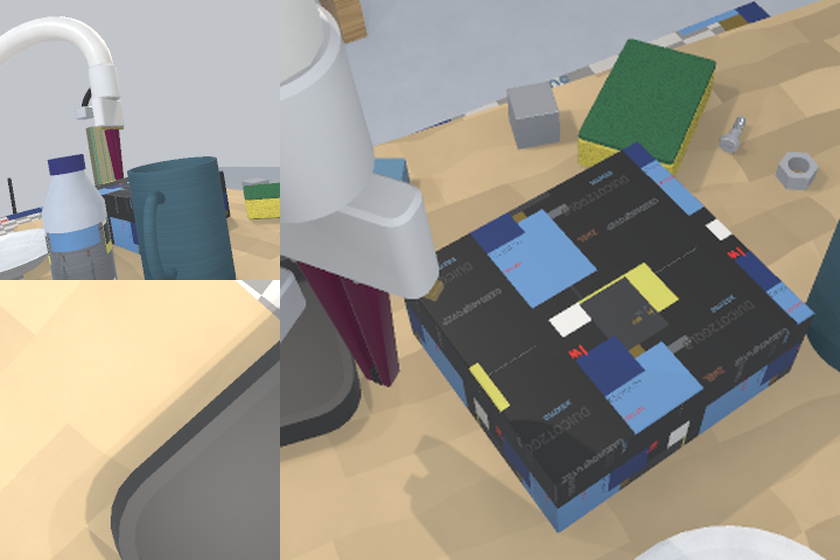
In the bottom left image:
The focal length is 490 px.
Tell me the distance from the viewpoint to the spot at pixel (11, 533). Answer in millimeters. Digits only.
199
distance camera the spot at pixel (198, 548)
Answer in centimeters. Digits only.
21.0
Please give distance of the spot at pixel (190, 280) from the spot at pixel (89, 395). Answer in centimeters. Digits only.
6.3
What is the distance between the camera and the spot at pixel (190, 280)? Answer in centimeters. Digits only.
20.8
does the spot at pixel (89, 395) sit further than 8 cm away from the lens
yes
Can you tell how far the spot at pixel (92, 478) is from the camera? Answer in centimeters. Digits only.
20.4
